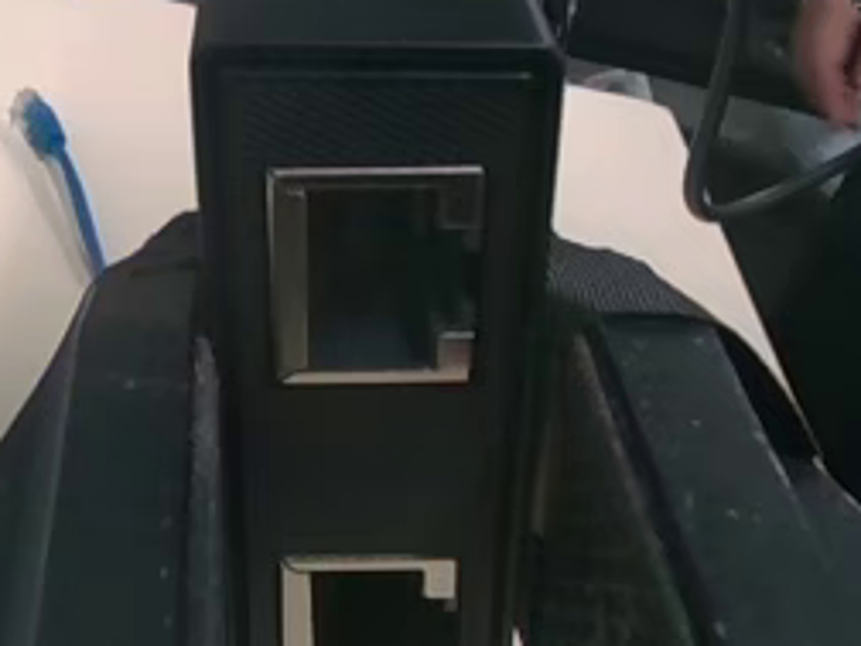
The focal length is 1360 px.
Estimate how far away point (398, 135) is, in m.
0.07
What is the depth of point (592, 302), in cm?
8.0
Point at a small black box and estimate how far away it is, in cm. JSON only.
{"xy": [374, 63], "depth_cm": 7.5}
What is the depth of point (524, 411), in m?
0.08
